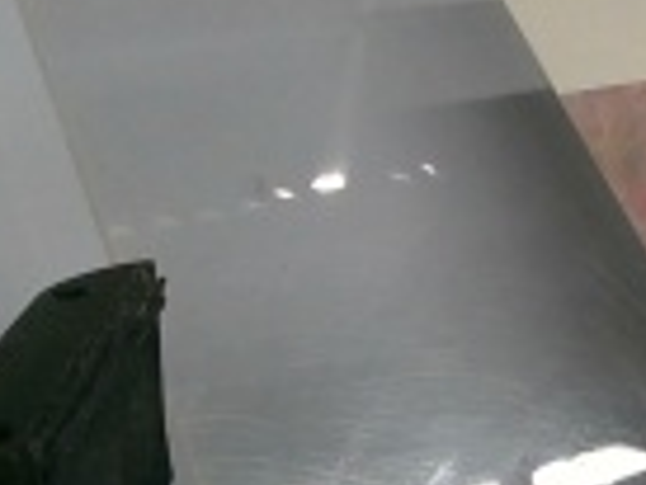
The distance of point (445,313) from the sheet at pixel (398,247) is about 1.3 cm.
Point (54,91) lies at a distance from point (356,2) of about 5.4 cm.
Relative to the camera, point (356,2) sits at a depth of 17.8 cm.
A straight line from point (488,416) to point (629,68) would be 5.6 cm long.
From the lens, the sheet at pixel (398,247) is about 16.2 cm away.
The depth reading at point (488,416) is 15.5 cm.
